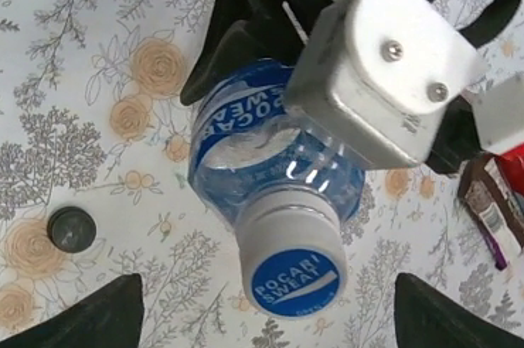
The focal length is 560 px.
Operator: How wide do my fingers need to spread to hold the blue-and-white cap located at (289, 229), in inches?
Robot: 1.1 in
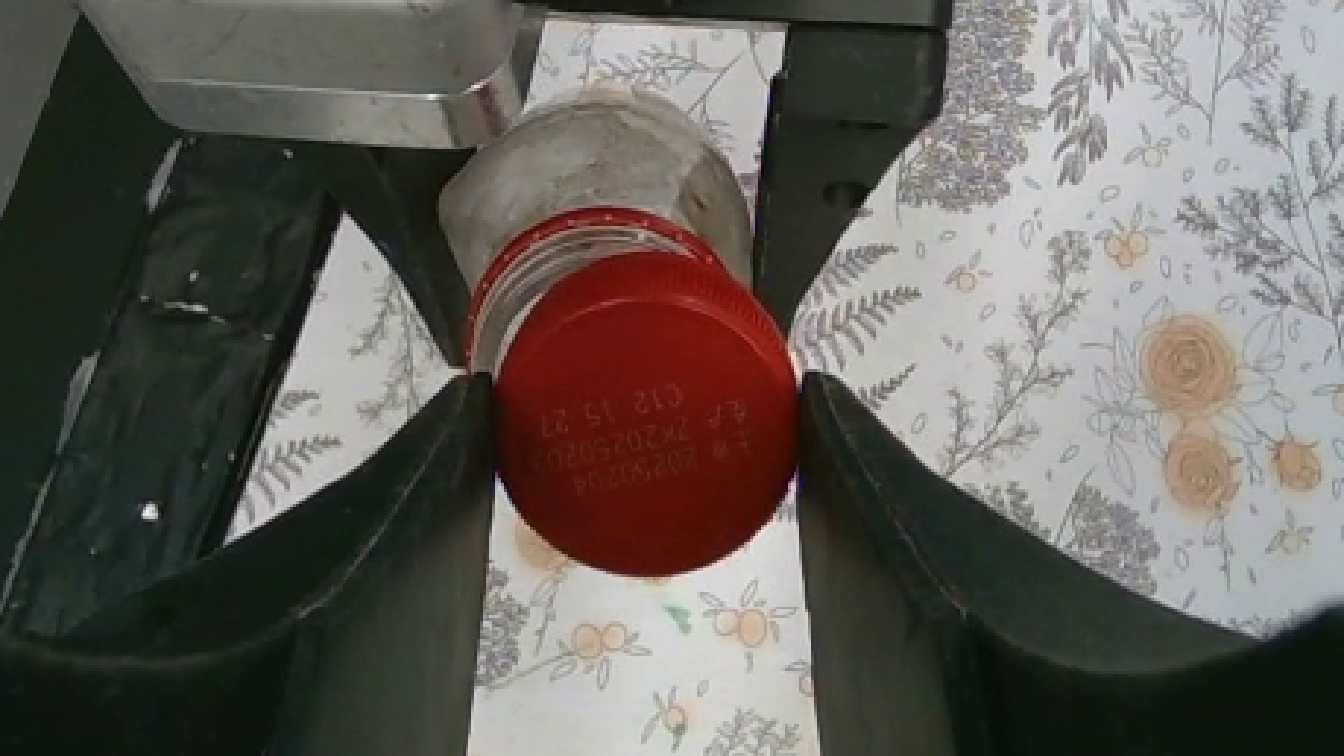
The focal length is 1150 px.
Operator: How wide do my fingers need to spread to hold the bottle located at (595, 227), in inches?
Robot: 1.3 in
